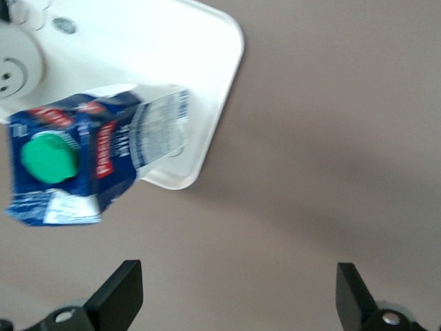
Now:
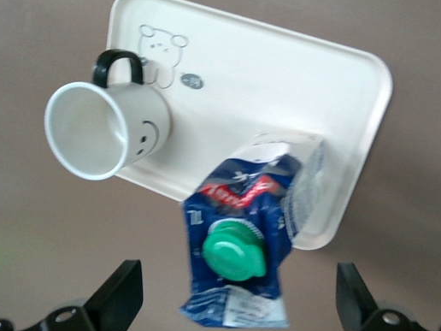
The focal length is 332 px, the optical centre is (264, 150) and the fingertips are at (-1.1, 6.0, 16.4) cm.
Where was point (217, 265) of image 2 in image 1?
[34, 169]
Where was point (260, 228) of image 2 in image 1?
[76, 141]
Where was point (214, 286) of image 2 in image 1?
[37, 190]
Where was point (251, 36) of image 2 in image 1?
out of view
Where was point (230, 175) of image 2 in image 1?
[72, 105]
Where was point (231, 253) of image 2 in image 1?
[41, 156]
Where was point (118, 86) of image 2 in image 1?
out of view
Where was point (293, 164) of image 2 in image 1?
[130, 98]
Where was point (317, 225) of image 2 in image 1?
[184, 167]
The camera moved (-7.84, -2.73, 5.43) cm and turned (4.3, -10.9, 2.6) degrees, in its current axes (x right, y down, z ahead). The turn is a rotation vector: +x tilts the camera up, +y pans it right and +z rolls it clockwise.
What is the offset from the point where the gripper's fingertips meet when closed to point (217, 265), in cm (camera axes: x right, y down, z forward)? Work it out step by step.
In image 1: (34, 169)
Lens distortion: small
Without the rotation = (34, 169) rotated by (-4.3, 10.9, -2.6) degrees = (118, 199)
Disparity in x = 118 - 217 = -99 px
Pixels from centre = 118 - 264 = -146 px
Depth = (focal length * move right - pixels from centre * move ahead) / disparity = (332 * (-7.84) - (-146) * 5.43) / (-99) = (-2602.88 - (-792.78)) / (-99) = -1810.1 / (-99) = 18.3 cm
Right of the camera = (x - centre x) * depth / focal length = (217 - 264) * 18.3 / 332 = -2.6 cm
Down from the camera = (y - centre y) * depth / focal length = (265 - 150) * 18.3 / 332 = 6.3 cm
From the fingertips = (right, down, depth) - fingertips = (-2.6, 6.3, 18.3) - (-1.1, 6.0, 16.4) = (-1.5, 0.3, 1.9) cm
Between the fingers? no
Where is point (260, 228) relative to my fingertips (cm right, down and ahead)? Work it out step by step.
In image 1: (76, 141)
Lens distortion: small
Without the rotation = (76, 141) rotated by (-4.3, 10.9, -2.6) degrees = (152, 172)
Disparity in x = 152 - 260 = -108 px
Pixels from centre = 152 - 264 = -112 px
Depth = (focal length * move right - pixels from centre * move ahead) / disparity = (332 * (-7.84) - (-112) * 5.43) / (-108) = (-2602.88 - (-608.16)) / (-108) = -1994.72 / (-108) = 18.5 cm
Right of the camera = (x - centre x) * depth / focal length = (260 - 264) * 18.5 / 332 = -0.2 cm
Down from the camera = (y - centre y) * depth / focal length = (228 - 150) * 18.5 / 332 = 4.3 cm
From the fingertips = (right, down, depth) - fingertips = (-0.2, 4.3, 18.5) - (-1.1, 6.0, 16.4) = (0.9, -1.7, 2.1) cm
Between the fingers? no
